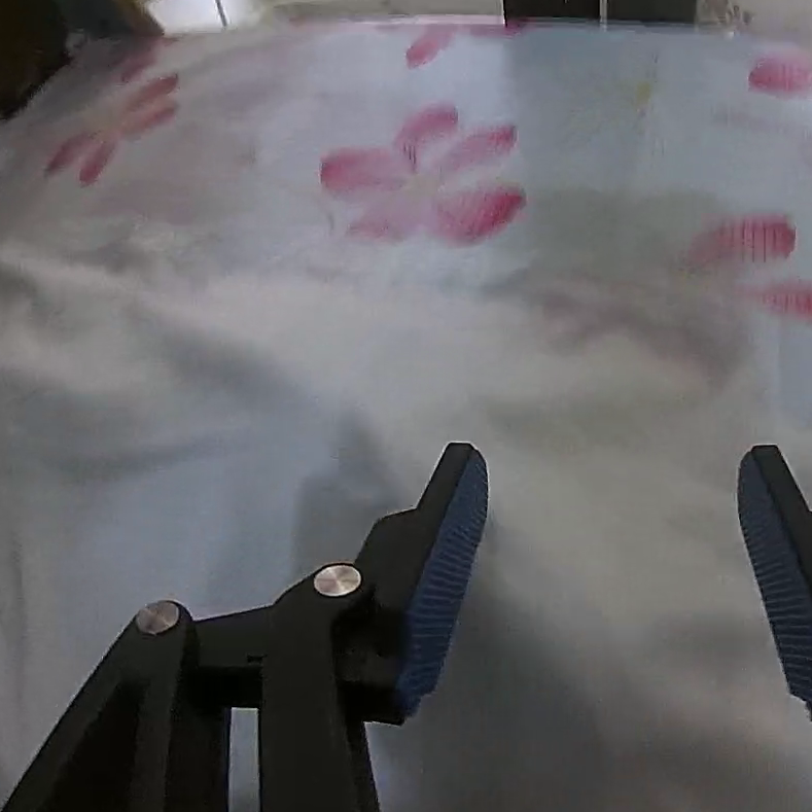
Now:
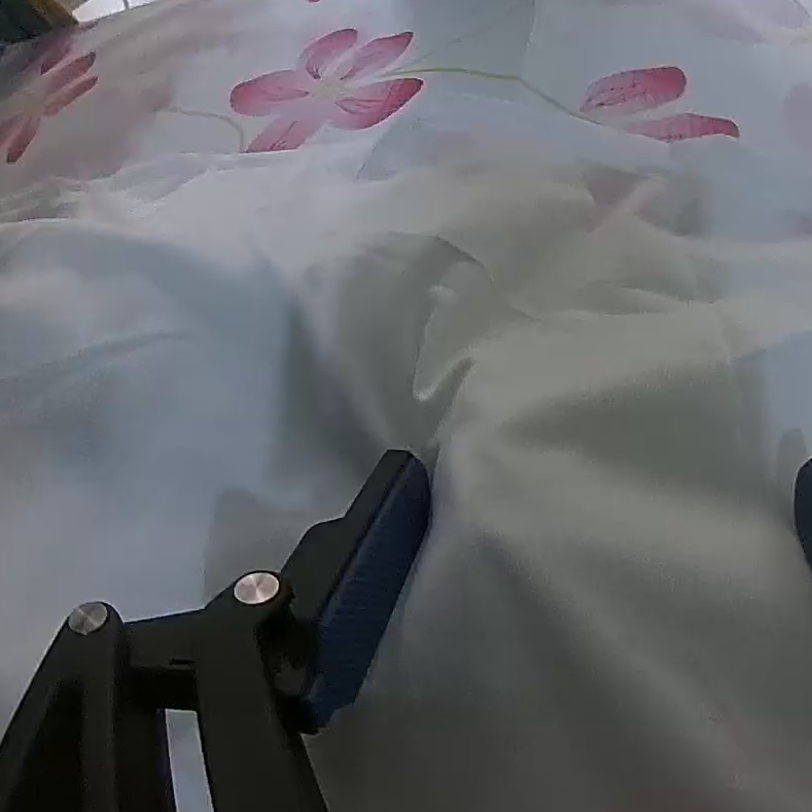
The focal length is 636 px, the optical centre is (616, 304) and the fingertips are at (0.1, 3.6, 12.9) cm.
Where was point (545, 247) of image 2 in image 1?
[647, 444]
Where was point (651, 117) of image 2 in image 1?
[757, 282]
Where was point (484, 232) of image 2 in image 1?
[577, 409]
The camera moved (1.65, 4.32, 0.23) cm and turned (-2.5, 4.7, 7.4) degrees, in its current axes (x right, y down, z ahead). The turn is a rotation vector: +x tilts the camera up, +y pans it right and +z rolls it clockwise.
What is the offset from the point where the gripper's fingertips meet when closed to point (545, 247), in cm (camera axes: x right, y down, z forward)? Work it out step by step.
In image 1: (647, 444)
Lens distortion: small
With the camera's turn undone = (647, 444) rotated by (2.5, -4.7, -7.4) degrees = (611, 413)
Parallax in y = 413 - 247 = 166 px
Pixels from centre = 413 - 304 = 109 px
Depth = (focal length · move down - pixels from centre · move ahead) / parallax = (636 · 4.32 - 109 · 0.23) / 166 = (2747.52 - 25.07) / 166 = 2722.45 / 166 = 16.4 cm
Right of the camera = (x - centre x) · depth / focal length = (545 - 616) · 16.4 / 636 = -1.8 cm
Down from the camera = (y - centre y) · depth / focal length = (247 - 304) · 16.4 / 636 = -1.5 cm
From the fingertips = (right, down, depth) - fingertips = (-1.8, -1.5, 16.4) - (0.1, 3.6, 12.9) = (-1.9, -5.1, 3.5) cm
Would closing now pinch that exact spot? no
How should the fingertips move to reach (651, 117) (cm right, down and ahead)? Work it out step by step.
In image 1: (757, 282)
Lens distortion: small
With the camera's turn undone = (757, 282) rotated by (2.5, -4.7, -7.4) degrees = (698, 240)
Parallax in y = 240 - 117 = 123 px
Pixels from centre = 240 - 304 = -64 px
Depth = (focal length · move down - pixels from centre · move ahead) / parallax = (636 · 4.32 - (-64) · 0.23) / 123 = (2747.52 - (-14.72)) / 123 = 2762.24 / 123 = 22.5 cm
Right of the camera ≈ 1.3 cm
Down from the camera ≈ -6.8 cm
From the fingertips = (right, down, depth) - fingertips = (1.3, -6.8, 22.5) - (0.1, 3.6, 12.9) = (1.2, -10.4, 9.6) cm
Would closing now pinch that exact spot? no
